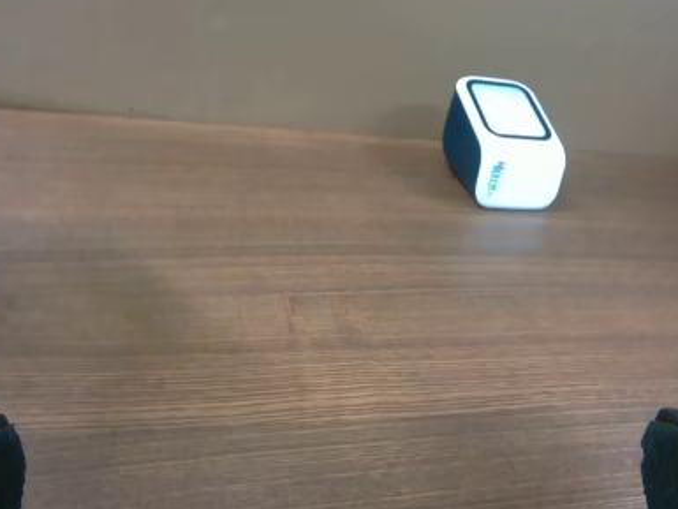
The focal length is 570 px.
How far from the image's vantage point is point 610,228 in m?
0.54

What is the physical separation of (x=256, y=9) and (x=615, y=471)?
0.48m

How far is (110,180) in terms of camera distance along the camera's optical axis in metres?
0.47

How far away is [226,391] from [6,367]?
11.4cm

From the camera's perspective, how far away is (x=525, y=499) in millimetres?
281

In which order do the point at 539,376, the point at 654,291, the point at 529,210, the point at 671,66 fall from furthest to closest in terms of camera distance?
1. the point at 671,66
2. the point at 529,210
3. the point at 654,291
4. the point at 539,376

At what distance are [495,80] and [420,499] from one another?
1.423 ft

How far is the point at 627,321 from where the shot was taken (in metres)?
0.42

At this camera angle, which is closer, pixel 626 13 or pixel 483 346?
pixel 483 346

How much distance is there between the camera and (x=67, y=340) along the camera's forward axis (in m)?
0.32

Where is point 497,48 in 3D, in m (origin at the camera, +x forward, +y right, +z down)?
(0.604, 0.170, -0.221)

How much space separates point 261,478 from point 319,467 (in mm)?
28

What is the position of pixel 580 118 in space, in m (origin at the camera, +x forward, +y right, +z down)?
(0.670, 0.287, -0.161)

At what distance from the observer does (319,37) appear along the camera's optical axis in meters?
0.57

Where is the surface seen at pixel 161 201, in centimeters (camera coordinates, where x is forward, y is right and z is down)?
(45.3, -14.1, -4.2)

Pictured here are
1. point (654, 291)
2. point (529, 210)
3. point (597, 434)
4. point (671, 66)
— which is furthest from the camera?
point (671, 66)

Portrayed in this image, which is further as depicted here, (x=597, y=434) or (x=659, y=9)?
(x=659, y=9)

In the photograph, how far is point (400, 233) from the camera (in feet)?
1.54

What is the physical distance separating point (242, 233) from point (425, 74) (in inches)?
11.72

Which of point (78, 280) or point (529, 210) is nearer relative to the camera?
point (78, 280)

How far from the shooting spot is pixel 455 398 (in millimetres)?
329

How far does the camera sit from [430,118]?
637 millimetres

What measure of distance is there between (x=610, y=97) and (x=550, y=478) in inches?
20.41
